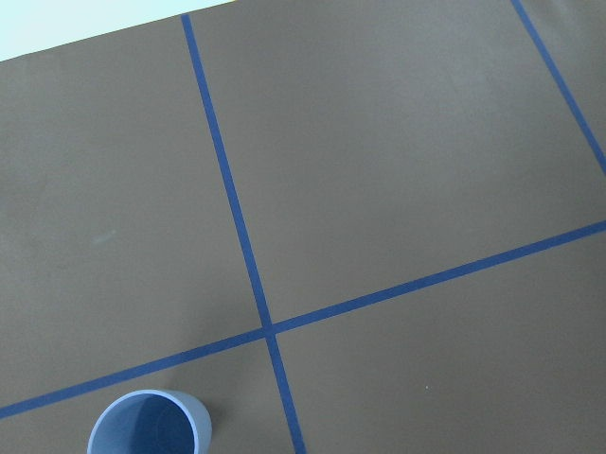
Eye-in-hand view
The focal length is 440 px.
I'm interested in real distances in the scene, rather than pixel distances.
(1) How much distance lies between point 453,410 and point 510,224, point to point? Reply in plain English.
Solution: Approximately 7.8in.
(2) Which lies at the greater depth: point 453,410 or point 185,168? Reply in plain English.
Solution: Point 185,168 is deeper.
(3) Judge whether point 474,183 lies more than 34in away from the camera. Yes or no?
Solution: no
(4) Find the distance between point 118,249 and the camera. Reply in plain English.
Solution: Close to 18.1in.
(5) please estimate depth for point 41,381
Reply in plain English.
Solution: Roughly 16.8in.
